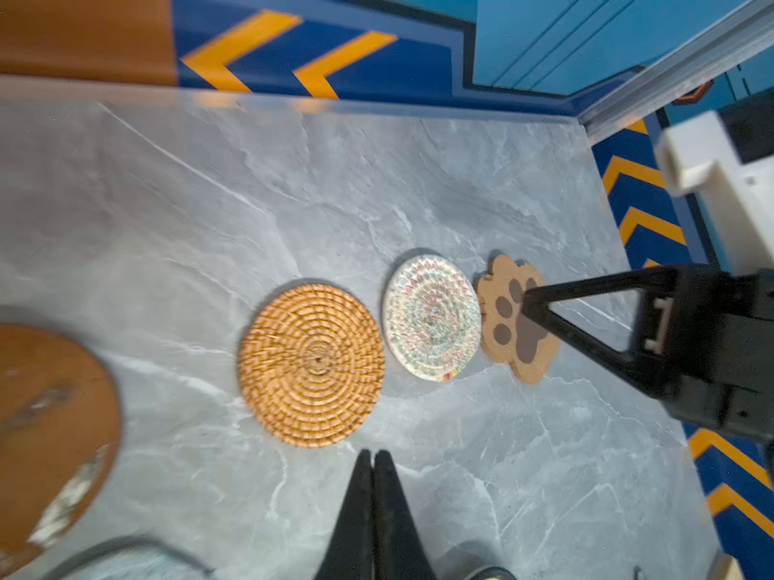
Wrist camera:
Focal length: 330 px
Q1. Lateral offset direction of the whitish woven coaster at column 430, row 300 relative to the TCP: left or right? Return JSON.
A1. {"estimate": "right"}

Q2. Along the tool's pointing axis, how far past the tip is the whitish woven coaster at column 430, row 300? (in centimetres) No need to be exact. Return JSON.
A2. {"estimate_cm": 19}

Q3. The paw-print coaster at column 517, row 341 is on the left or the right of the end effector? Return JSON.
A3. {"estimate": "right"}

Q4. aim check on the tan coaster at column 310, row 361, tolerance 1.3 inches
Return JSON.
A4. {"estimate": false}

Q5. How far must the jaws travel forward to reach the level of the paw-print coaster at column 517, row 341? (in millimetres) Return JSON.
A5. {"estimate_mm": 209}

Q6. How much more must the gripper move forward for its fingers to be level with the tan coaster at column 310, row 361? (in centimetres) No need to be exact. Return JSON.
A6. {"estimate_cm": 12}

